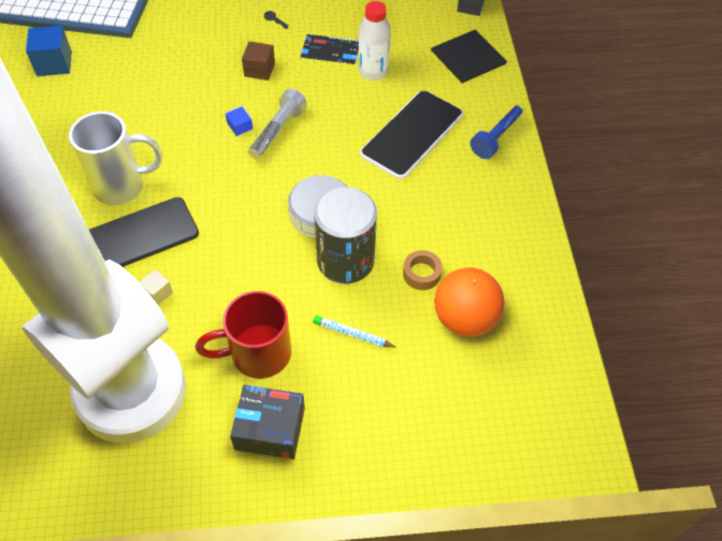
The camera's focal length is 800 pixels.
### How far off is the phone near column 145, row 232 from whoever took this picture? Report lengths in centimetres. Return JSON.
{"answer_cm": 103.6}

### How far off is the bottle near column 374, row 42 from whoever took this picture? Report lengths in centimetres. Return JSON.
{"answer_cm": 114.1}

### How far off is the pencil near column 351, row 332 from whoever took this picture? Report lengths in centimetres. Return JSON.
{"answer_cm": 95.9}

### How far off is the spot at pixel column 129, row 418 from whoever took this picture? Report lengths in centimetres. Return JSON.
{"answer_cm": 86.9}

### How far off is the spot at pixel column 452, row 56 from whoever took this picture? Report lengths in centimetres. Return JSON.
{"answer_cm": 122.6}

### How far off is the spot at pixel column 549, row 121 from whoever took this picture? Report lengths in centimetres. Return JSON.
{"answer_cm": 204.9}

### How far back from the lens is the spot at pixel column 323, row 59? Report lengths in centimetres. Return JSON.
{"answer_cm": 122.5}

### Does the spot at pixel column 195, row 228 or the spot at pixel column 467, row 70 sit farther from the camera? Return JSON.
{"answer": "spot at pixel column 467, row 70"}

